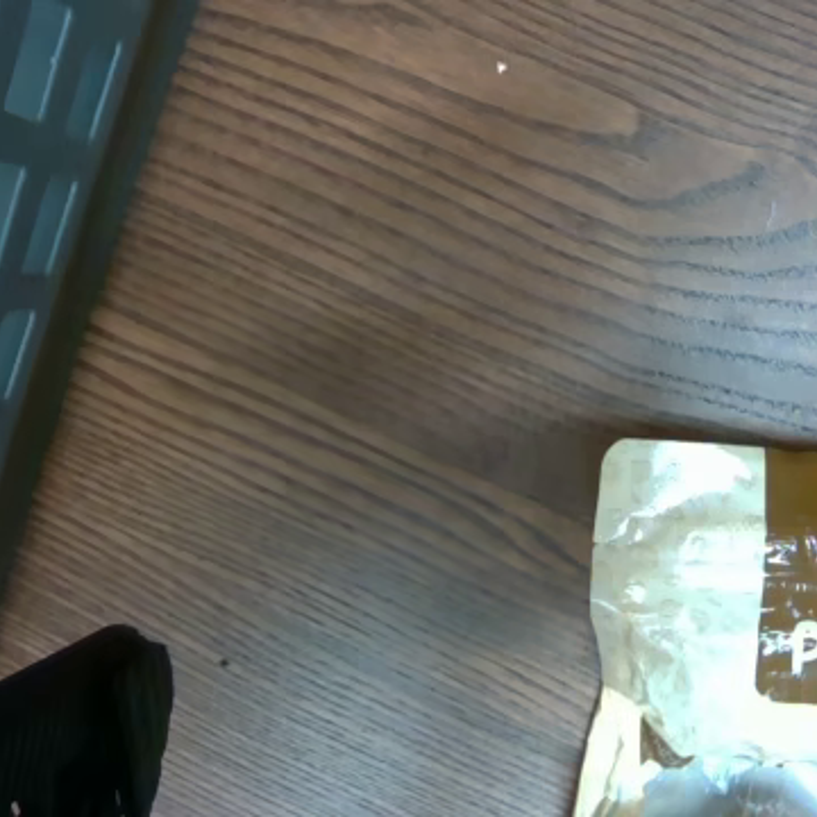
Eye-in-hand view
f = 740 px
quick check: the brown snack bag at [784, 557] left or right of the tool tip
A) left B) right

B

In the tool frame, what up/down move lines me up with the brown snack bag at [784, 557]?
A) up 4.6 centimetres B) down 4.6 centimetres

B

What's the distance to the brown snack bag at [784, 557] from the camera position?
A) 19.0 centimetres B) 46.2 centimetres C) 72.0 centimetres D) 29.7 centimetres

A

